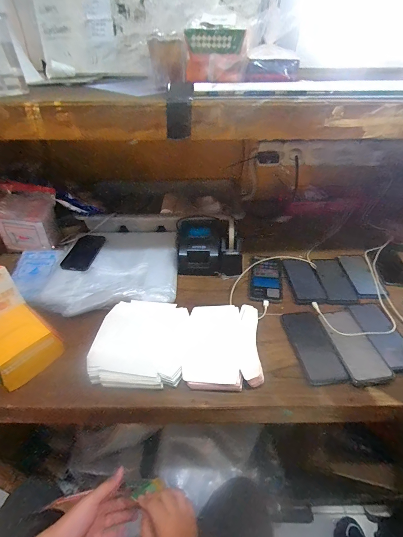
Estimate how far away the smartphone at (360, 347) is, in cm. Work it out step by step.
Opposite edges: (326, 313), (377, 384)
True size parallel to the image plane ≈ 18.2 cm
Apparent size = √((377 - 326)² + (384 - 313)²) = 87 px
Focal length ≈ 280 px
Depth = focal length × true size / apparent size = 280 × 18.2 / 87 = 58.6 cm
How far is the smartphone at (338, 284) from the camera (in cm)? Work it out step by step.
Opposite edges: (326, 259), (344, 304)
True size parallel to the image plane ≈ 12.6 cm
Apparent size = √((344 - 326)² + (304 - 259)²) = 48 px
Depth = focal length × true size / apparent size = 280 × 12.6 / 48 = 73.5 cm
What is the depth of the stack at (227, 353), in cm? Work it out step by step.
Opposite edges: (223, 305), (223, 391)
True size parallel to the image plane ≈ 17.3 cm
Apparent size = 391 - 305 = 86 px
Depth = focal length × true size / apparent size = 280 × 17.3 / 86 = 56.3 cm
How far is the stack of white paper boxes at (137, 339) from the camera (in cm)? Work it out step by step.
Opposite edges: (87, 353), (182, 353)
True size parallel to the image plane ≈ 19.6 cm
Apparent size = 182 - 87 = 95 px
Depth = focal length × true size / apparent size = 280 × 19.6 / 95 = 57.8 cm
